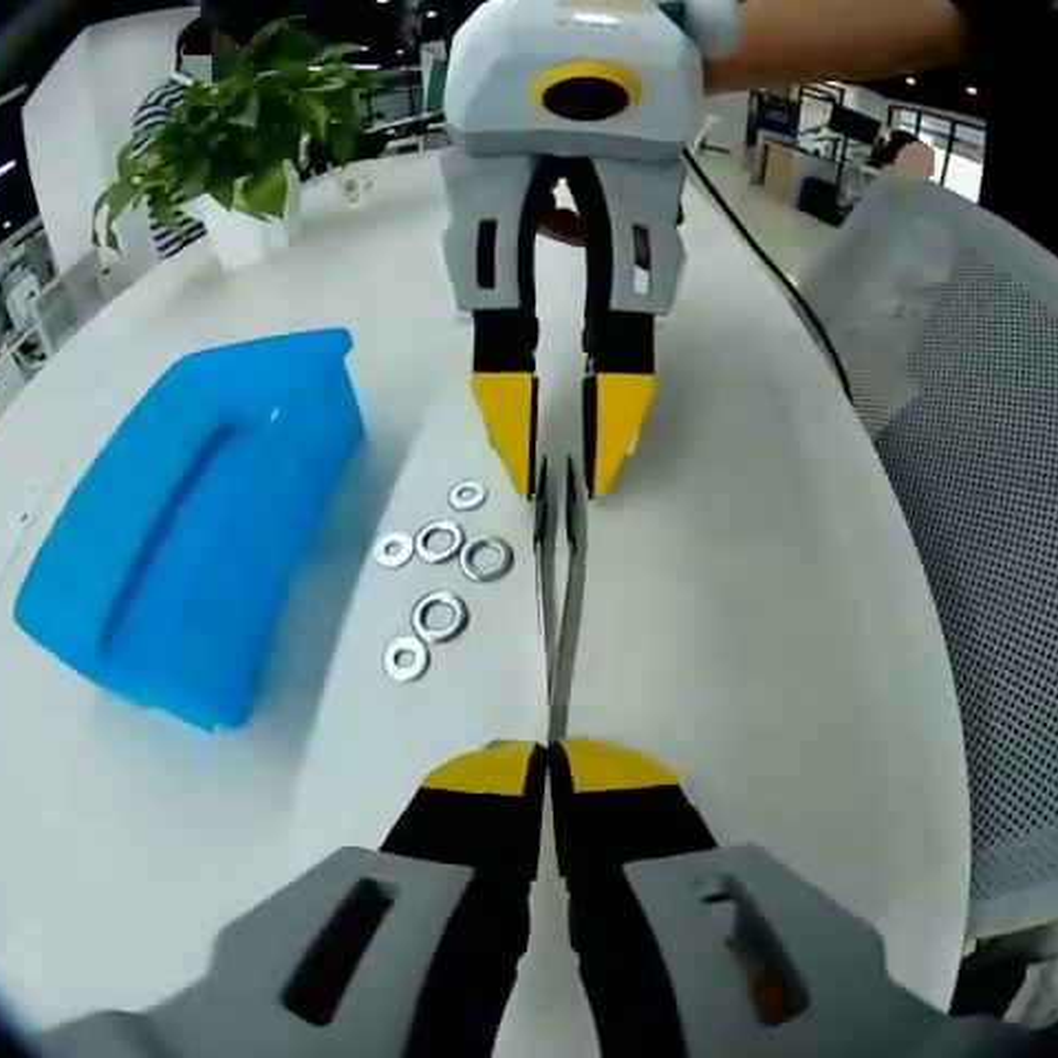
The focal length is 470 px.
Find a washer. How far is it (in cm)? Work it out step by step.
Pixel: (439, 600)
Edge pixels: (419, 637), (458, 598)
Apparent span = √((458 − 419)² + (637 − 598)²) = 55 px
Real span ≈ 1.9 cm
Distance = focal length × real span / apparent span = 470 × 1.9 / 55 = 16.2 cm
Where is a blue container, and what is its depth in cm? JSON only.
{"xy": [166, 563], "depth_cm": 16.5}
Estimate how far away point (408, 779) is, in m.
0.12
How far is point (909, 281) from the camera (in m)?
0.21
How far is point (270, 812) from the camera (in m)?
0.11
